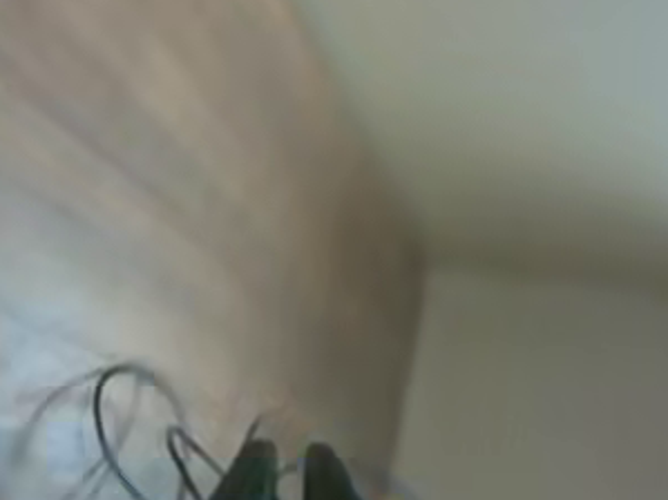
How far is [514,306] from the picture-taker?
1.126 m

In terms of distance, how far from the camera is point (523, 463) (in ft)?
3.417

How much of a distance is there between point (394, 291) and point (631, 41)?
0.490m

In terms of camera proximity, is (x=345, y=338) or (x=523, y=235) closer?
(x=345, y=338)

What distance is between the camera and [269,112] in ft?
1.950

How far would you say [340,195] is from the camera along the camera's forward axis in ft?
2.529

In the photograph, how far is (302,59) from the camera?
64.6cm

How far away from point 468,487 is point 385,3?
0.718m

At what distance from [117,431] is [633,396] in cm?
81.4

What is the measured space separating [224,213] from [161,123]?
0.105 meters

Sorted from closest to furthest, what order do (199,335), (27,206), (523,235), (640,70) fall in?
(27,206) < (199,335) < (640,70) < (523,235)

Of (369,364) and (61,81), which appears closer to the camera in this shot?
(61,81)

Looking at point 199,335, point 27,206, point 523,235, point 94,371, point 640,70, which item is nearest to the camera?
point 27,206

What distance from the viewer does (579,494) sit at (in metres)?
1.007

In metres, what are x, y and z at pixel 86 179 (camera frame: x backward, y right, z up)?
(-0.393, -0.137, 0.039)

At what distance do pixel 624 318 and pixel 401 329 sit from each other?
0.328 m

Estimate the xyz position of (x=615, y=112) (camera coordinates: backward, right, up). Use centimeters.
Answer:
(-68.3, 26.2, 12.9)

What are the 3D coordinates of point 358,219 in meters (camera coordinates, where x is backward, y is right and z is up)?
(-0.825, 0.027, 0.035)

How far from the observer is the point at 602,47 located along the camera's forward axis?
0.601 metres

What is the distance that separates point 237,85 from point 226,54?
2.7cm

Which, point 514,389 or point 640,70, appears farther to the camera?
point 514,389

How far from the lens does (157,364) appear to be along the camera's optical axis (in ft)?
1.572

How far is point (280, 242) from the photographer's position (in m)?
0.638
